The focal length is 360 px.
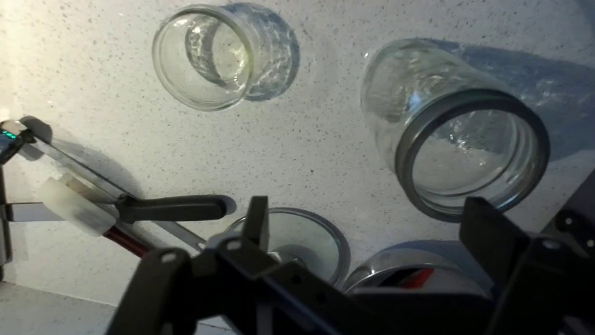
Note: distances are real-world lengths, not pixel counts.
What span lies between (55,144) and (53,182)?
0.142 ft

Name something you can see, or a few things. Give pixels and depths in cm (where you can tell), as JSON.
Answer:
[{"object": "glass lid", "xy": [317, 244]}, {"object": "steel bowl", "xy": [381, 261], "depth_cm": 46.5}, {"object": "tall clear jar", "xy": [395, 92]}]

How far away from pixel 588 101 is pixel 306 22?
0.997ft

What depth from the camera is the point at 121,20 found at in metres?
0.340

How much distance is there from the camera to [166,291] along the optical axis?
0.302 feet

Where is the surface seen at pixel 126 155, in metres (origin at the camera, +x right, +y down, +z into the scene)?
(-0.197, -0.013, 0.413)

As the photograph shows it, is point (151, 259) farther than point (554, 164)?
No

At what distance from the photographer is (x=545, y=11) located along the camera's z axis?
13.14 inches

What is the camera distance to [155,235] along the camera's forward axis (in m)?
0.471

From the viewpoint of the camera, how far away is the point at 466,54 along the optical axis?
13.91 inches

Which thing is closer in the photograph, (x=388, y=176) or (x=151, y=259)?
(x=151, y=259)

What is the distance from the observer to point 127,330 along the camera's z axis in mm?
80

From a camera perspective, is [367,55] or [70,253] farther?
[70,253]

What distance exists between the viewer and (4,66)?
36.4cm

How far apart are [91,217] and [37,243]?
119 millimetres

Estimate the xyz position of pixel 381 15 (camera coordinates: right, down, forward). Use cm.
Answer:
(7.8, -14.2, 33.7)

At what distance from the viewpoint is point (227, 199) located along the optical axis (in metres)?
0.441

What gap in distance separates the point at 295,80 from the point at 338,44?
0.182 feet
